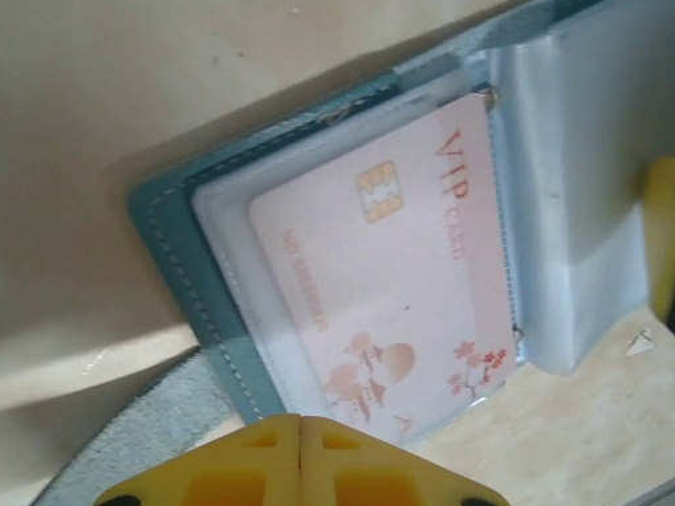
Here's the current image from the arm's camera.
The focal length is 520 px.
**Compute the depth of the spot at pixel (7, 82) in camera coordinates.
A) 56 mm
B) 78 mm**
B) 78 mm

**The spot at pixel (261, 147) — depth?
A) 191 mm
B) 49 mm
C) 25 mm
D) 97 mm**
D) 97 mm

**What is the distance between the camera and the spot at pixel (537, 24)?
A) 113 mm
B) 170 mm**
A) 113 mm

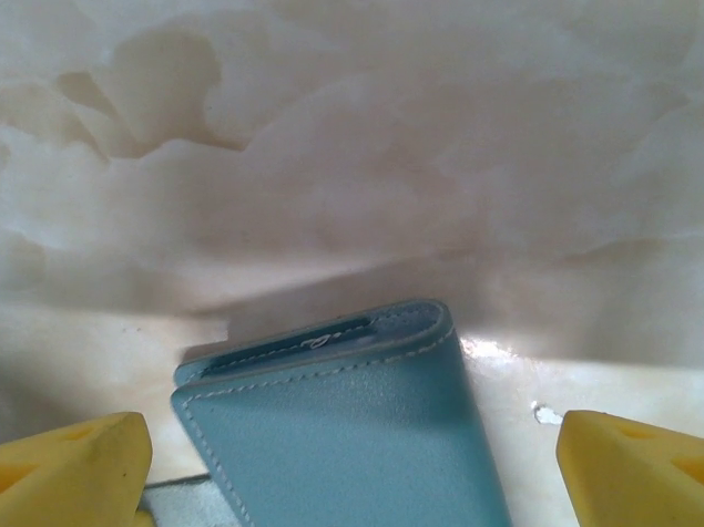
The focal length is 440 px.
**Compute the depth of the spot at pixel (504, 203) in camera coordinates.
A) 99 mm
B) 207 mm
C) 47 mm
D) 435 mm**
A) 99 mm

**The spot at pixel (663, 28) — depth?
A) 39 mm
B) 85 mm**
B) 85 mm

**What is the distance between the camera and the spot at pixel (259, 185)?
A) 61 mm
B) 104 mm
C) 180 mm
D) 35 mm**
B) 104 mm

